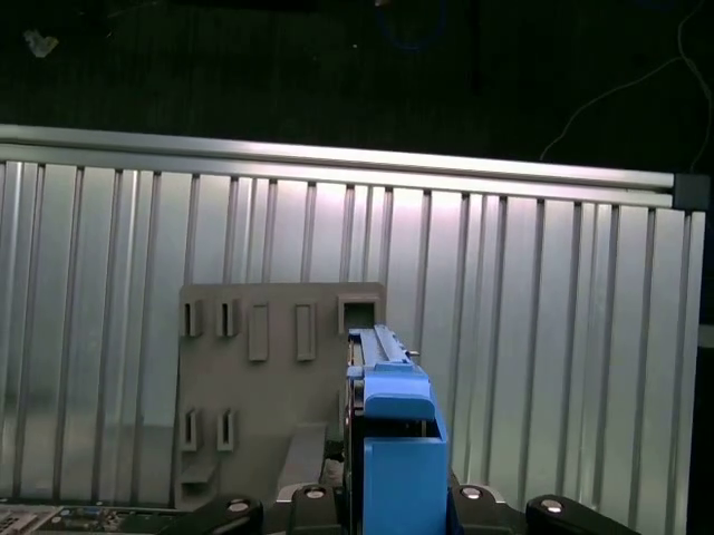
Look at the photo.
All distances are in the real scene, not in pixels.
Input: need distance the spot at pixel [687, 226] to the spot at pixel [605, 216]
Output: ~9.1 centimeters.
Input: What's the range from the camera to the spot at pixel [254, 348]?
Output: ~43.4 centimeters.
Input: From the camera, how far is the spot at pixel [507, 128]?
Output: ~127.7 centimeters.
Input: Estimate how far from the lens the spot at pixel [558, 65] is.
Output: ~128.5 centimeters.
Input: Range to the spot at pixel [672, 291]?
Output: ~45.9 centimeters.
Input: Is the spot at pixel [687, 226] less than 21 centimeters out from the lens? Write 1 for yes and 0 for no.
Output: 0
